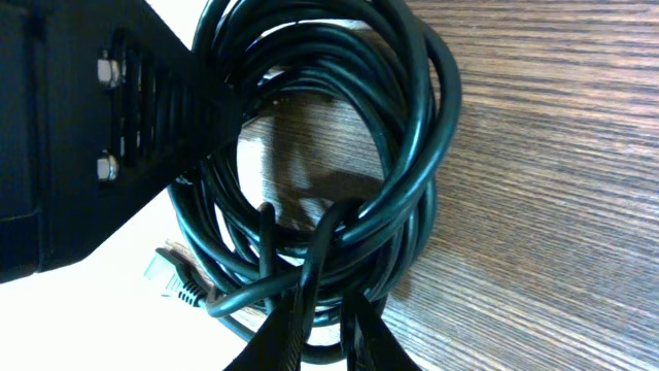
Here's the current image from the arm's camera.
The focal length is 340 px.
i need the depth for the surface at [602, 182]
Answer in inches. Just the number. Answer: 3.6
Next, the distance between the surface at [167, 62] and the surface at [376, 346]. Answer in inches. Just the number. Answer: 3.3
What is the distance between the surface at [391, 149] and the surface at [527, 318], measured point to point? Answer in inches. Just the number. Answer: 2.7
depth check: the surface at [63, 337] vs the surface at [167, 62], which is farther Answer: surface at [63, 337]
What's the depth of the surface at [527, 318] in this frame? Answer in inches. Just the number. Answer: 4.1
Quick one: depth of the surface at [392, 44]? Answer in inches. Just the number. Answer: 3.8
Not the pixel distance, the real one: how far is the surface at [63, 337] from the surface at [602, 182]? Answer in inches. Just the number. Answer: 15.5
